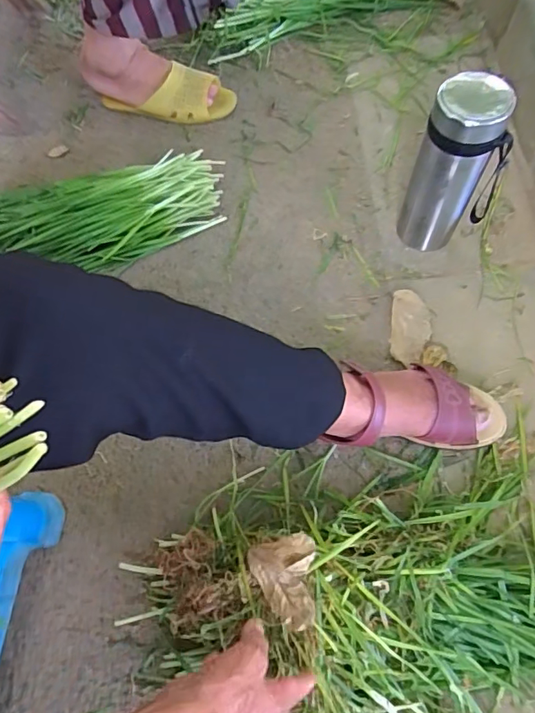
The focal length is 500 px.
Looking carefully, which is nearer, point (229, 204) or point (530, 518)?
point (530, 518)

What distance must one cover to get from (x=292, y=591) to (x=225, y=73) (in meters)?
0.873

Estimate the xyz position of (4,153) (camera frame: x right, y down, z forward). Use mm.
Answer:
(-464, -357, 881)

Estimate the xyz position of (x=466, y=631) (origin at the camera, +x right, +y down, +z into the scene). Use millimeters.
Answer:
(202, 278, 506)

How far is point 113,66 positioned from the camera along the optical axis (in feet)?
2.696

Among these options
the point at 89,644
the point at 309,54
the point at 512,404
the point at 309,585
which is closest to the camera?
the point at 309,585

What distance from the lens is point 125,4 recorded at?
0.708m

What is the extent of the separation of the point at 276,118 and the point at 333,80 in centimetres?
13.9

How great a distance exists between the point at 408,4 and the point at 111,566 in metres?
1.098

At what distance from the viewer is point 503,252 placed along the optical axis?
73.6cm

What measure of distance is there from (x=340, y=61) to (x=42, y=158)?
1.853 ft

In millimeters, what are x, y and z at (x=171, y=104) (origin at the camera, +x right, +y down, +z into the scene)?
(-164, -432, 859)

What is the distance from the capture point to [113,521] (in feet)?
2.046

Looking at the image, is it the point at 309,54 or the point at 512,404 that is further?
the point at 309,54

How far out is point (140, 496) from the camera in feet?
2.072

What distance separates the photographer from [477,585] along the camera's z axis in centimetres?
52.1

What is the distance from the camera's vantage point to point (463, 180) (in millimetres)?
613

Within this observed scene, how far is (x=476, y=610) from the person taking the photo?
20.05 inches

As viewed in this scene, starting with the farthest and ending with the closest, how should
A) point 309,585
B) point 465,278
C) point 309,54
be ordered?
point 309,54 > point 465,278 > point 309,585

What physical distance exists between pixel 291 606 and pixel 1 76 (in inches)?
40.65

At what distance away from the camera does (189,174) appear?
30.65 inches

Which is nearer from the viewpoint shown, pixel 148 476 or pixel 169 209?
pixel 148 476

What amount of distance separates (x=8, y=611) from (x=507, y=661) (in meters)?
0.520
